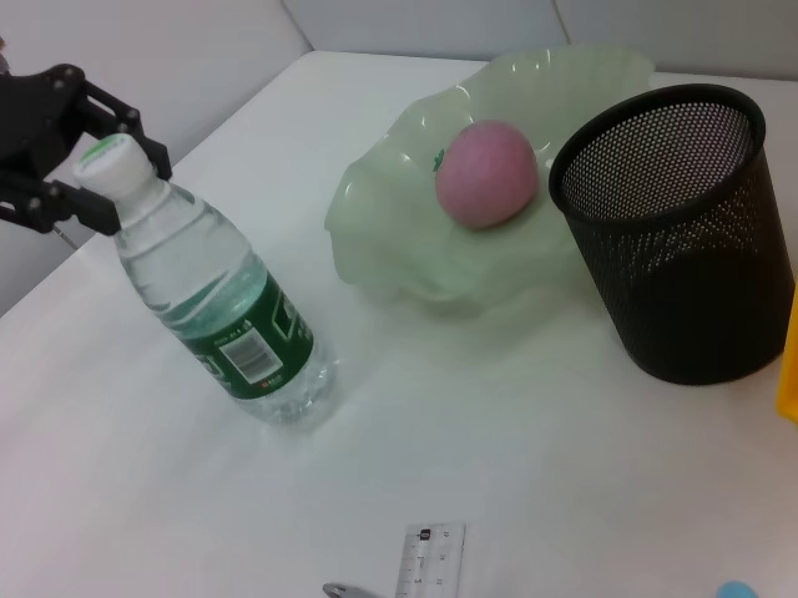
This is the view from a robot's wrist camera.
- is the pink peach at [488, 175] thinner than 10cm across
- Yep
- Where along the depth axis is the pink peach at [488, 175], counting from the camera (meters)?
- Maybe 0.449m.
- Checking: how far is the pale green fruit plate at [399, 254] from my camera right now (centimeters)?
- Roughly 48.7cm.
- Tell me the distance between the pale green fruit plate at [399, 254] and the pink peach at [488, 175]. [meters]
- Straight line: 0.079m.
